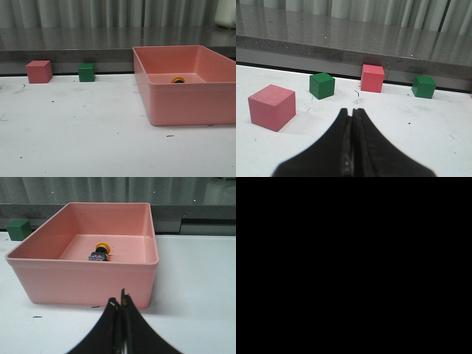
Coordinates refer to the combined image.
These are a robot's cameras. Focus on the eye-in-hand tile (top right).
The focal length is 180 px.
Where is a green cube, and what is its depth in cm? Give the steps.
Position in the image: (322, 85)
Edges: (322, 72), (322, 98)
Span in pixels = 98 - 72 = 26 px
True span ≈ 6.9 cm
Distance = focal length * true span / span in pixels = 180 * 6.9 / 26 = 47.8 cm
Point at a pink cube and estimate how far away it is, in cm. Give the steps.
Position in the image: (273, 107)
Edges: (248, 100), (295, 114)
Span in pixels = sqrt((295 - 248)^2 + (114 - 100)^2) = 49 px
True span ≈ 9.5 cm
Distance = focal length * true span / span in pixels = 180 * 9.5 / 49 = 34.9 cm
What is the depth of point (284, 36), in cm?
58.6
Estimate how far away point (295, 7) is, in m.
1.102
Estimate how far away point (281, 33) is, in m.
0.609
